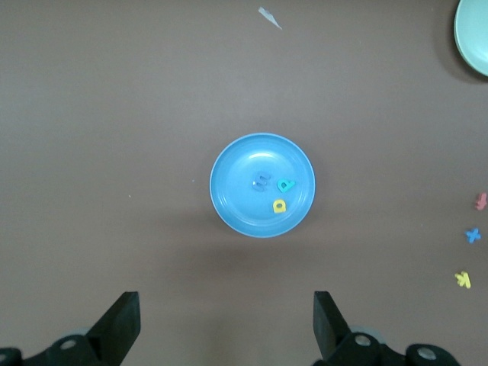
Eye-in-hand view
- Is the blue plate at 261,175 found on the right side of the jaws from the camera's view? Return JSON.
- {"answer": true}
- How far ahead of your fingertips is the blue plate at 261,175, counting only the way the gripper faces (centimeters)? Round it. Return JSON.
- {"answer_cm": 41}
